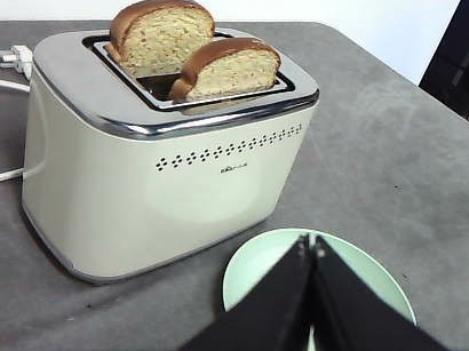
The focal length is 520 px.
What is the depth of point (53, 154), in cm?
41.4
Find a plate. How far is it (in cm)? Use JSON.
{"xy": [262, 250], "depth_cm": 54.7}
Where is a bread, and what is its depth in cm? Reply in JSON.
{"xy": [241, 64], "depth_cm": 43.9}
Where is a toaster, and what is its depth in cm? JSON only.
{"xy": [140, 178], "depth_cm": 39.5}
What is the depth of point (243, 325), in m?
0.087
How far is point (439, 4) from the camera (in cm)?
165.2
